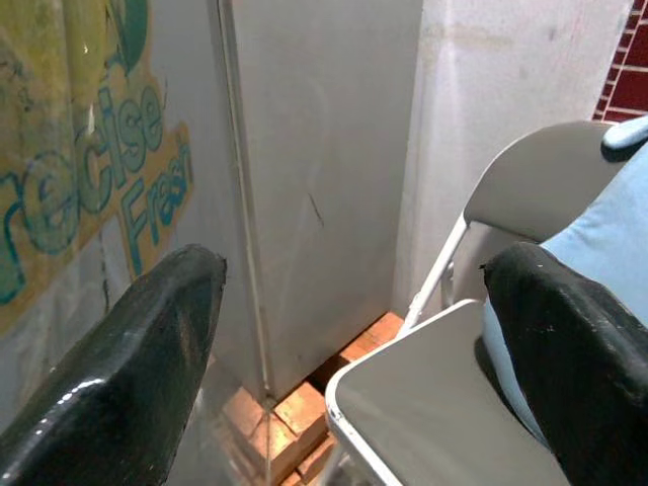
Relative to the camera, the surface at 550,349 sits at a depth of 7.6cm.
Relative to the camera, the surface at 291,411 sits at a depth of 80.8cm.
Relative to the camera, the surface at 417,223 sits at a depth of 91.1cm.
Relative to the camera, the surface at 261,384 sits at a depth of 75.5cm.
Relative to the camera, the surface at 621,446 sits at a depth of 6.0cm.
